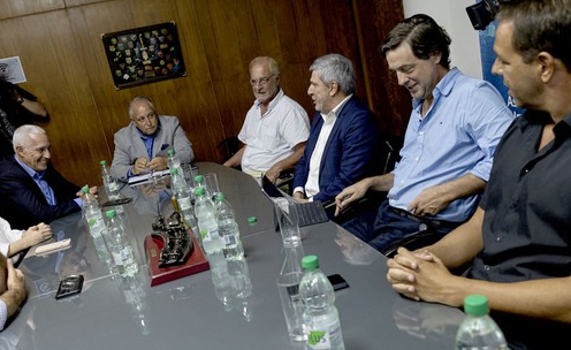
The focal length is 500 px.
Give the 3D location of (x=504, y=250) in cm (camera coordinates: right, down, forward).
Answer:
(60, 21, 136)

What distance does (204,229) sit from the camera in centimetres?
185

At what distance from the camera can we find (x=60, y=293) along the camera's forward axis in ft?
5.67

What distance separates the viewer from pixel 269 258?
1739mm

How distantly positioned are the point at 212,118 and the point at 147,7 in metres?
1.28

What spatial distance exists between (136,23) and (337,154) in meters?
3.24

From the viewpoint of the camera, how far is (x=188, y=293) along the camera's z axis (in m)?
1.56

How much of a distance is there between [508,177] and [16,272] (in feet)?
5.64

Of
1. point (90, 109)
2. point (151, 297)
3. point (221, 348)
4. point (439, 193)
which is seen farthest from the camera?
point (90, 109)

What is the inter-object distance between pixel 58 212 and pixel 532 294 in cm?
263

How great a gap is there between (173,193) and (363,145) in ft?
3.71

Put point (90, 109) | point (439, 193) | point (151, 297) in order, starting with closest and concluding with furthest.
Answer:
point (151, 297), point (439, 193), point (90, 109)

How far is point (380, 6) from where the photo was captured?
5.03m

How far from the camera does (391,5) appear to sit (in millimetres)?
4830

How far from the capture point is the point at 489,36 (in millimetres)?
3237

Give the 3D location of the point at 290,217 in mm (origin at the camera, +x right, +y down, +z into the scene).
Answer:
(20, 170, 1992)

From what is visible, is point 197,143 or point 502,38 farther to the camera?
point 197,143

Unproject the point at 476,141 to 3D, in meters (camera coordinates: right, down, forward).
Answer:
(0.81, -0.14, 2.13)

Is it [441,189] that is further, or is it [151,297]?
[441,189]

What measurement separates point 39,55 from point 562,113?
4.87 metres

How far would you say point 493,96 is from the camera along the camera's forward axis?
2113mm

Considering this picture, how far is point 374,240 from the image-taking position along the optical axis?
2.28m

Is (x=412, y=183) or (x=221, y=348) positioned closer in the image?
(x=221, y=348)
